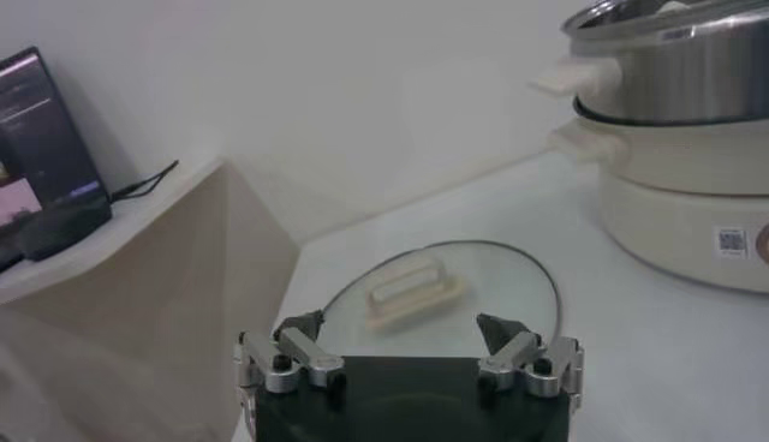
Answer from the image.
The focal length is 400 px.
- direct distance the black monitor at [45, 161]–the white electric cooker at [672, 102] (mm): 811
